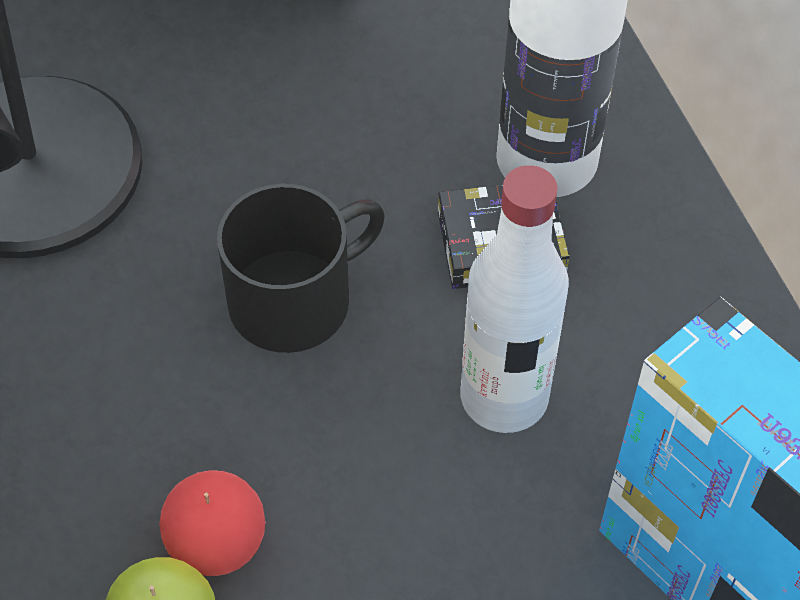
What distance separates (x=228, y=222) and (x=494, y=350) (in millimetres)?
209

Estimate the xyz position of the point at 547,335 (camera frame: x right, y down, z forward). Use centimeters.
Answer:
(8.9, 2.2, 95.0)

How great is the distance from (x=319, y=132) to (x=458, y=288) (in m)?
0.174

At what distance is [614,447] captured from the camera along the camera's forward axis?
1.037 metres

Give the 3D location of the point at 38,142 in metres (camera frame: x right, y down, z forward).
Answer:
(-0.265, -0.116, 1.151)

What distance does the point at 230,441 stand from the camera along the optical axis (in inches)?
40.86

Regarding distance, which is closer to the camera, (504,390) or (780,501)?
(780,501)

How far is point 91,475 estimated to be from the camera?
1.024m

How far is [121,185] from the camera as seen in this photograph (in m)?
1.130

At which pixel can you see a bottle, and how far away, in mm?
(515, 309), 921 mm

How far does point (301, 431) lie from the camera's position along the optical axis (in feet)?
3.419

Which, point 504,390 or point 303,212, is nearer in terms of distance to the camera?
point 504,390

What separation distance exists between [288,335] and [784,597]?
37.4 centimetres

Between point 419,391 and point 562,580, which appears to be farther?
point 419,391

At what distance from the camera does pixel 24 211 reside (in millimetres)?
1117

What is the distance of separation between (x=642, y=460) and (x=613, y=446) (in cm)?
14.2

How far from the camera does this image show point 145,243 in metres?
1.124

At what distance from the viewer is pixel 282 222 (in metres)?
1.087
